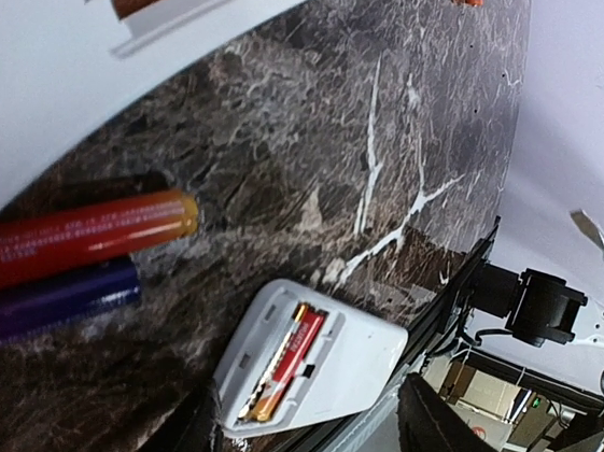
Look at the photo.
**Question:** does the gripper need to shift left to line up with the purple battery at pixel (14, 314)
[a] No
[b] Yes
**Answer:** [b]

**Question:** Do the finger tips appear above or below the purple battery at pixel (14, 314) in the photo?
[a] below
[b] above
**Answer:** [a]

